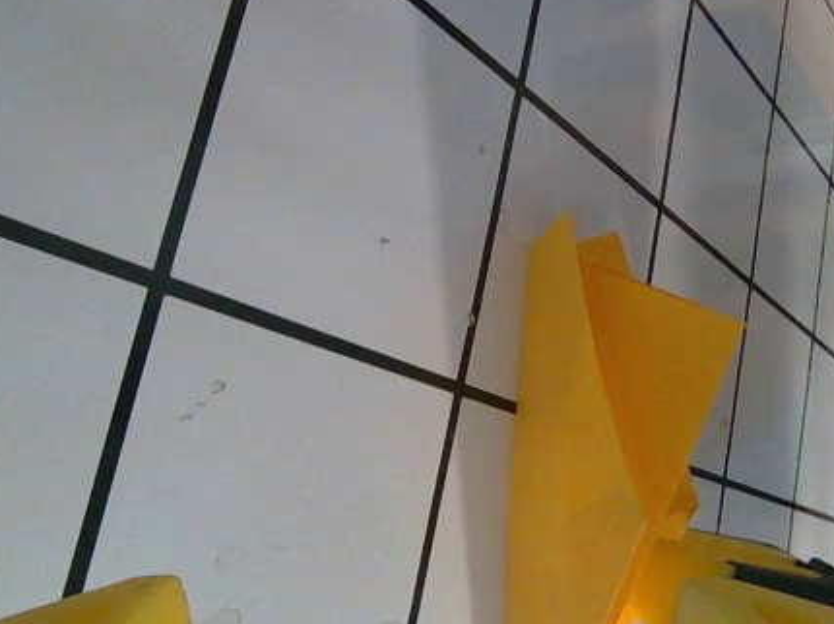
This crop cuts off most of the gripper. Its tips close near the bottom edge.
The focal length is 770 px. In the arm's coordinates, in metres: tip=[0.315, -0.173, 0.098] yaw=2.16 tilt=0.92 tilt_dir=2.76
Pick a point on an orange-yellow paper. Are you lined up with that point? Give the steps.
Orange-yellow paper: at (625, 359)
Where the gripper would land if lowered vertically: (104, 503)
Gap right in the picture: about 0.151 m
Gap up in the picture: about 0.026 m
Picture right, in the arm's axes = (cos(yaw), sin(yaw)) = (cos(2.16), sin(2.16)) = (-0.556, 0.831)
Picture up, in the arm's axes = (-sin(yaw), cos(yaw)) = (-0.831, -0.556)
Move = gap right * picture right + gap up * picture up = 0.151 * (-0.556, 0.831) + 0.026 * (-0.831, -0.556) = (-0.106, 0.111) m
Target = tip + move = (0.315, -0.173) + (-0.106, 0.111) = (0.209, -0.062) m
Distance to move = sqrt((-0.106)^2 + 0.111^2) = 0.153 m
Lined up (within 0.02 m)? 0.153 >= 0.02, so no
